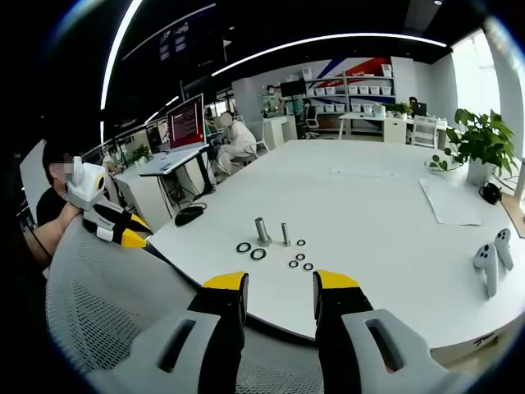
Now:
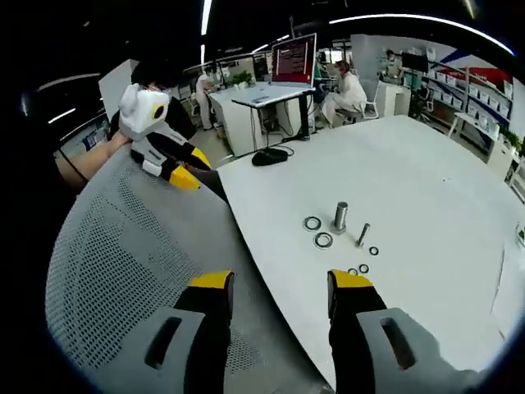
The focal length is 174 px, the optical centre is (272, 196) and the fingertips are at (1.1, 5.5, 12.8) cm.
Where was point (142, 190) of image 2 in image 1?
[100, 256]
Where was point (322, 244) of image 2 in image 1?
[258, 257]
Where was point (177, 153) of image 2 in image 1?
[119, 220]
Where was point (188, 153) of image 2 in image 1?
[128, 219]
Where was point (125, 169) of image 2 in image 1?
[82, 239]
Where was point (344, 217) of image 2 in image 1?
[265, 229]
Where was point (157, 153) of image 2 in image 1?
[106, 220]
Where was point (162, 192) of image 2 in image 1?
[117, 256]
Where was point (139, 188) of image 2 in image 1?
[98, 254]
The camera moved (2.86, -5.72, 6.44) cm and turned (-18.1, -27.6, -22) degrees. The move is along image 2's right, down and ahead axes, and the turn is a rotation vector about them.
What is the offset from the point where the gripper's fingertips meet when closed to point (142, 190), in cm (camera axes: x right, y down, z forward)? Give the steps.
Same point in image 1: (100, 256)
Lens distortion: too large to triangulate
Depth by eye ~ 20.1 cm
Right of the camera ~ -19.0 cm
Down from the camera ~ -1.0 cm
From the fingertips = (right, down, depth) - fingertips = (-19.0, -1.0, 20.1) - (1.1, 5.5, 12.8) = (-20.1, -6.5, 7.3) cm
Would closing now pinch that exact spot? no
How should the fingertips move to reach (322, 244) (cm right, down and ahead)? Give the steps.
Same point in image 1: (258, 257)
Lens distortion: small
Without the rotation = (258, 257) rotated by (18.1, 27.6, 22) degrees = (331, 208)
Parallax in y = 208 - 244 = -36 px
Pixels from centre = 208 - 196 = 12 px
Depth = (focal length * move down - pixels from centre * move ahead) / parallax = (174 * (-5.72) - 12 * 6.44) / (-36) = (-995.28 - 77.28) / (-36) = -1072.56 / (-36) = 29.8 cm
Right of the camera ~ 9.1 cm
Down from the camera ~ 8.5 cm
From the fingertips = (right, down, depth) - fingertips = (9.1, 8.5, 29.8) - (1.1, 5.5, 12.8) = (8.0, 3.0, 17.0) cm
Would closing now pinch that exact spot? no
